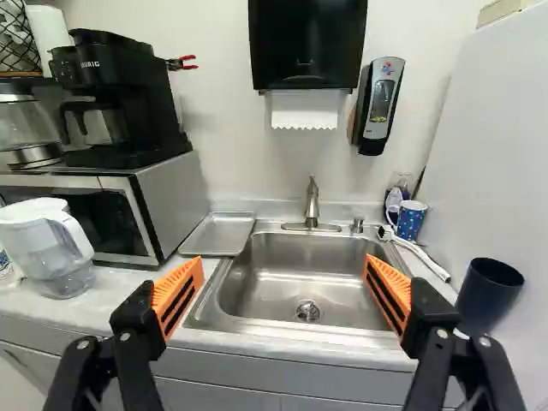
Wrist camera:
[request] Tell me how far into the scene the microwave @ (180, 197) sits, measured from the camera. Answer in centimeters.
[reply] About 76.4 centimeters.
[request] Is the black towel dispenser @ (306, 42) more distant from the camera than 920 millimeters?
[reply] No.
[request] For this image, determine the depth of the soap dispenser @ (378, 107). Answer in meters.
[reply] About 0.669 meters.
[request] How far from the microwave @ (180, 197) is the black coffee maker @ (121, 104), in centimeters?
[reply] About 32.6 centimeters.
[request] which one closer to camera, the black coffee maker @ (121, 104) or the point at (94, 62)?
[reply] The point at (94, 62).
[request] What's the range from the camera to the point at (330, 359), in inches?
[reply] About 17.3 inches.
